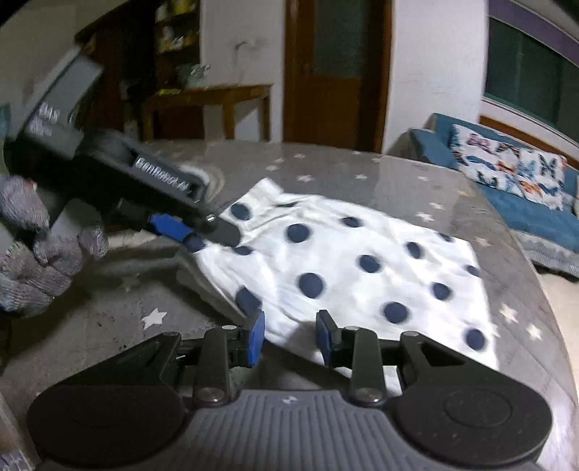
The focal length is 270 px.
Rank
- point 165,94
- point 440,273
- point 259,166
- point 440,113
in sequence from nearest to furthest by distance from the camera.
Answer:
point 440,273
point 259,166
point 165,94
point 440,113

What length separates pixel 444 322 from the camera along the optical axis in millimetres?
159

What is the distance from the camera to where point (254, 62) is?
189.3 cm

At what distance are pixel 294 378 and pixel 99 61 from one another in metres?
4.098

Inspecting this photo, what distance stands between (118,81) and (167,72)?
44.07 inches

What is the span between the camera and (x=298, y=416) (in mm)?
50

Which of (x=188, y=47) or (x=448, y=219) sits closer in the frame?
(x=448, y=219)

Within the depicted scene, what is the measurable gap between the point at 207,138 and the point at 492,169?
8.225ft

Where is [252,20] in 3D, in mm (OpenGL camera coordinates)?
(-306, 1939, -1645)

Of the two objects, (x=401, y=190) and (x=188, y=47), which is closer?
(x=401, y=190)

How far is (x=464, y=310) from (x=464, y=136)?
1.975 m

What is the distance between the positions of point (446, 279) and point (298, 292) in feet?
0.404

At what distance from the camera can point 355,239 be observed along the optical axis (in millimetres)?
218

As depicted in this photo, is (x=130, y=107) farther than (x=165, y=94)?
Yes

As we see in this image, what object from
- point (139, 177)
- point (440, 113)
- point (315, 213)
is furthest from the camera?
point (440, 113)

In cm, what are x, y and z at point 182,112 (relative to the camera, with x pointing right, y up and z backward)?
(-108.5, 141.0, -233.5)

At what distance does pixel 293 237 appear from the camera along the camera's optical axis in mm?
214

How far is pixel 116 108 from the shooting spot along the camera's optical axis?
9.058 ft

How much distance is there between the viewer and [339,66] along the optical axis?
6.293ft

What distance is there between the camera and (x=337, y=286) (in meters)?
0.186

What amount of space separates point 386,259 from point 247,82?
2.377 meters

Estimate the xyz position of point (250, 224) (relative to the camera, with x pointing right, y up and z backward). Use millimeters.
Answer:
(-32, 22, -224)

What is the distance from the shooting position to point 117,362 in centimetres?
6.2
